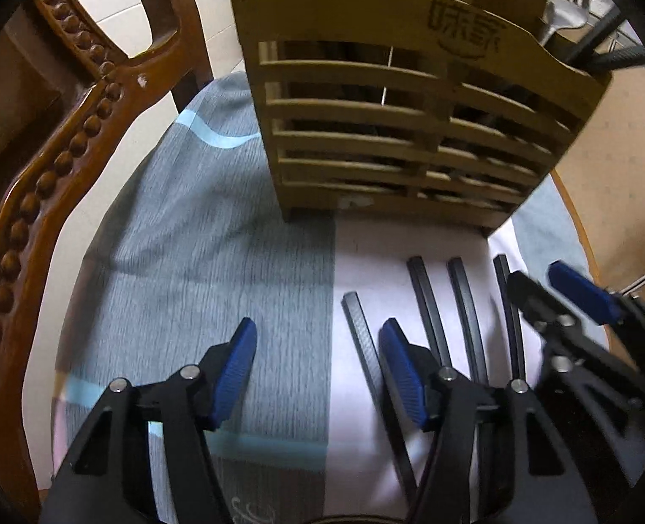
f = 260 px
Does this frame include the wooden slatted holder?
yep
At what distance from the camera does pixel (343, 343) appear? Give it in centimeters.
approx. 12.0 cm
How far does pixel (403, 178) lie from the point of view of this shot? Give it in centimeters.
approx. 11.2 cm
